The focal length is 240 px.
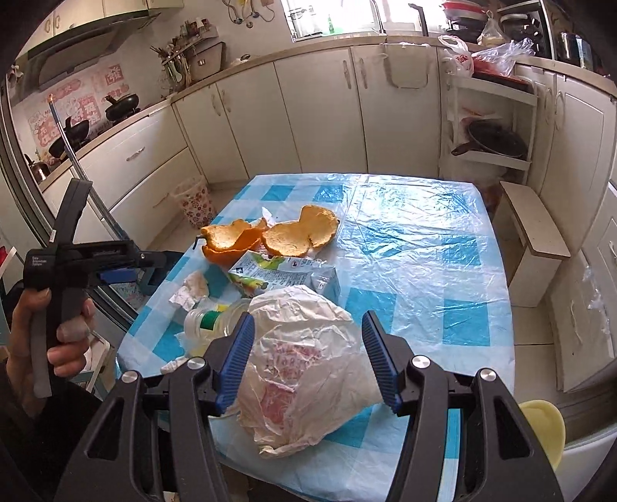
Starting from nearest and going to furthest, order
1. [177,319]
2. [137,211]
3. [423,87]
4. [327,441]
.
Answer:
1. [327,441]
2. [177,319]
3. [423,87]
4. [137,211]

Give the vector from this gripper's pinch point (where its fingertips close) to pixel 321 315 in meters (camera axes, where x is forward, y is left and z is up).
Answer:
(0.045, -0.008, -0.006)

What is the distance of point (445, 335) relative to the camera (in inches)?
7.90

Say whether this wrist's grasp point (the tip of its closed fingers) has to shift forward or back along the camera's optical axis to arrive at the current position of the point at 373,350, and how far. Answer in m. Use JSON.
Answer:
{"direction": "back", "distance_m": 0.031}

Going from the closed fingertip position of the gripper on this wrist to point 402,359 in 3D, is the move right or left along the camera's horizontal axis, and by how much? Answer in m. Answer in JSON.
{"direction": "right", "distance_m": 0.035}

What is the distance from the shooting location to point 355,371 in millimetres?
152

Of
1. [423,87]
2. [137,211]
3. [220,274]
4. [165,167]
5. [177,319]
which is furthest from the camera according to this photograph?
[165,167]

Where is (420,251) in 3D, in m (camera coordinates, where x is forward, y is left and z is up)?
(0.286, -0.146, 0.009)

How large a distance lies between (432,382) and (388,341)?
0.100 feet

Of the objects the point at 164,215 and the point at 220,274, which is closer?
the point at 220,274

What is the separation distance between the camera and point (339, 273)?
29.0 centimetres

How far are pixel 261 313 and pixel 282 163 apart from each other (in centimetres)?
123.0

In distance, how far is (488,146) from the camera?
633 millimetres

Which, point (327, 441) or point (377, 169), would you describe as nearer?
point (327, 441)

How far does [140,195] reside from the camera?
1038 mm

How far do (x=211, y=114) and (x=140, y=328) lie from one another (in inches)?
50.73

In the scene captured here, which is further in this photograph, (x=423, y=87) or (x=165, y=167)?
(x=165, y=167)

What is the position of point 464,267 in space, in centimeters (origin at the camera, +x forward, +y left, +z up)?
(25.1, -19.5, -1.0)

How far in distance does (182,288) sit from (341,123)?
101.6cm

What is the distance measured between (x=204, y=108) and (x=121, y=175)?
60.4cm

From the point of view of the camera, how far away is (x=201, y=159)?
1.378 metres

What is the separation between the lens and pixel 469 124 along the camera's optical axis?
0.680m

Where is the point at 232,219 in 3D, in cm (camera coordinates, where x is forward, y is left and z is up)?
(43.0, 14.4, 7.4)

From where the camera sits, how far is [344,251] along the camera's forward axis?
1.033ft

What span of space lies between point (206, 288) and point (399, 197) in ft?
1.110

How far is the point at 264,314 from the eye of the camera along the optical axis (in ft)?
0.582

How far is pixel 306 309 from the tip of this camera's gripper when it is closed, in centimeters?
4.8
